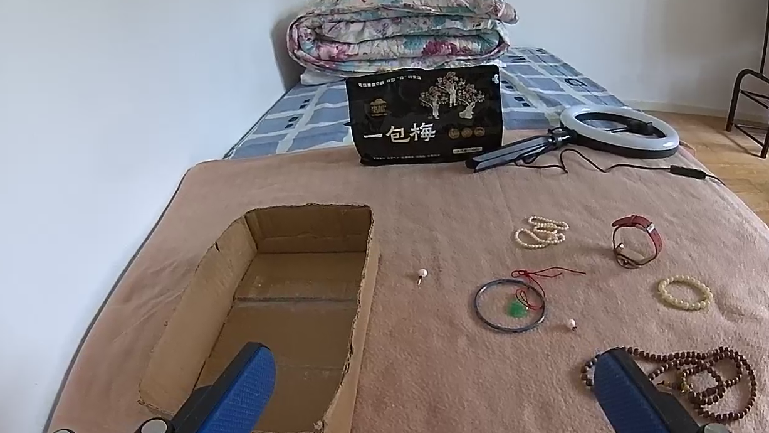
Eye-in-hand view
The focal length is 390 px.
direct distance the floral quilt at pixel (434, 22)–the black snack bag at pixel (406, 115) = 72.5 cm.
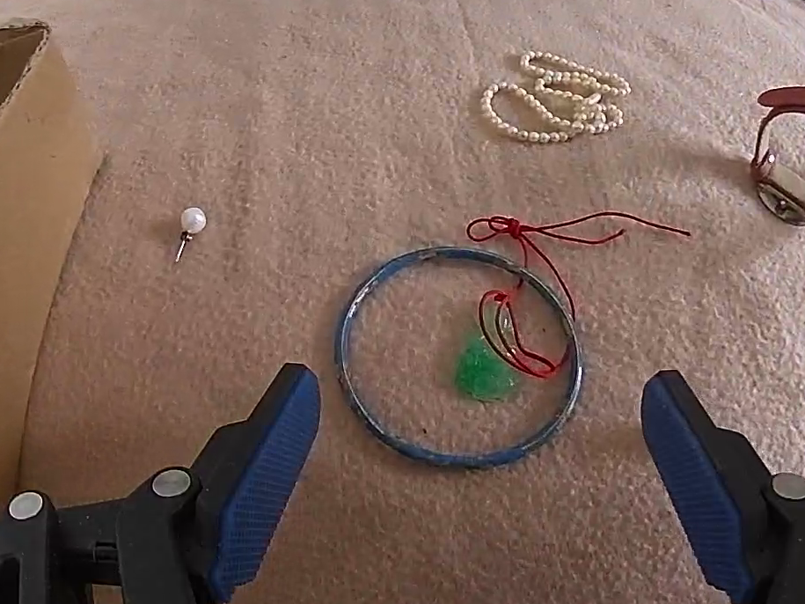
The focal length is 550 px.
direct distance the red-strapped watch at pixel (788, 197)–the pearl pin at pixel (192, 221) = 23.6 cm.
